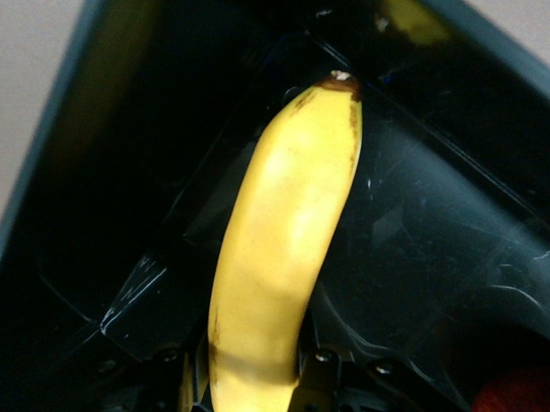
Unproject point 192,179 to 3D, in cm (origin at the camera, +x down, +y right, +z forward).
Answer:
(-1.4, -4.3, 17.9)

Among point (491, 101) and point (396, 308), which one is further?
point (396, 308)

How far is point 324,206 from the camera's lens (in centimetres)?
11.9

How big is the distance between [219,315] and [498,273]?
13.1 centimetres

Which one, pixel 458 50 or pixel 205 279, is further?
pixel 205 279

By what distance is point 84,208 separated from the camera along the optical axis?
0.114m

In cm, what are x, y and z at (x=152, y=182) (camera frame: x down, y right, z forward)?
(-1.0, -5.3, 14.9)

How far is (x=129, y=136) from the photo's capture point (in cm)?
10.7

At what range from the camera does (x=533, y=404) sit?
13.6cm

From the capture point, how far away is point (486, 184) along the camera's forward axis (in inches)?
5.93

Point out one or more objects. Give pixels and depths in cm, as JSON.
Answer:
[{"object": "banana", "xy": [283, 262], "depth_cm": 12.0}]

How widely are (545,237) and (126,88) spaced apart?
17.6 cm

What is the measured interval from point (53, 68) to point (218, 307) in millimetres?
156

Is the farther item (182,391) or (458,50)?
(182,391)

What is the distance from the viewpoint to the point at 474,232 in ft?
0.517

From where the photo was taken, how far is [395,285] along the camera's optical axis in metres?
0.173

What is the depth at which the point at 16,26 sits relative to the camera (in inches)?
7.09

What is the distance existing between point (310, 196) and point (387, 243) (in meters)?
0.069
